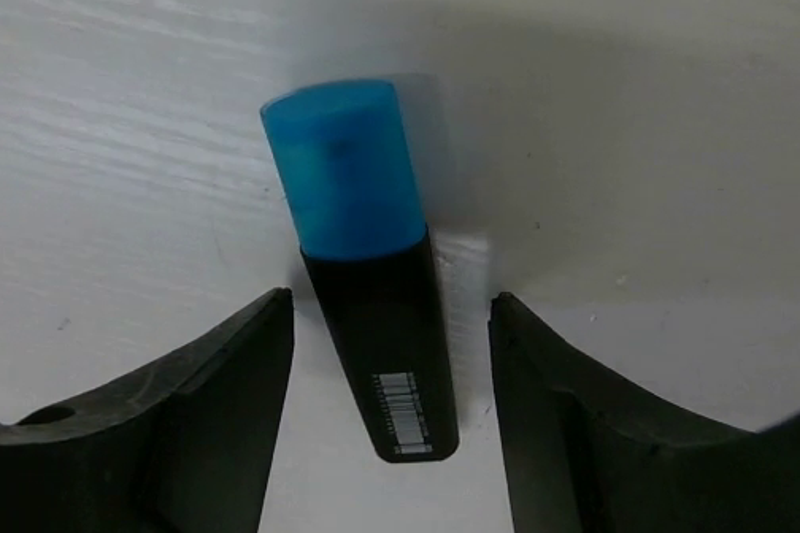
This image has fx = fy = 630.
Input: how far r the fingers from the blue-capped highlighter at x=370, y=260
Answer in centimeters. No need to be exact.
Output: 3 cm
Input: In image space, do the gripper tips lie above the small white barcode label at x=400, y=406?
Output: yes
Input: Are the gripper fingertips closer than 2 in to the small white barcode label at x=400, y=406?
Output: yes
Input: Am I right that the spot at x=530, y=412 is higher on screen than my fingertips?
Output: no
